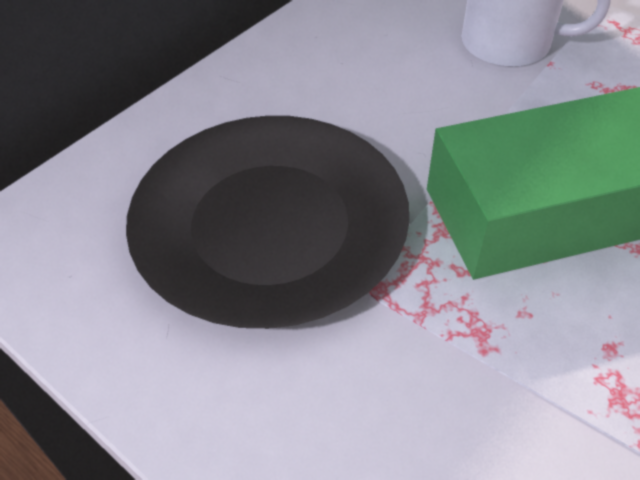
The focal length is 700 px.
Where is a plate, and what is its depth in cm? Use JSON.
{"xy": [267, 222], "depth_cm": 48.7}
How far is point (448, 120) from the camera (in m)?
0.561
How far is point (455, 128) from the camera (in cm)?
46.2
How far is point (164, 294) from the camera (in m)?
0.434
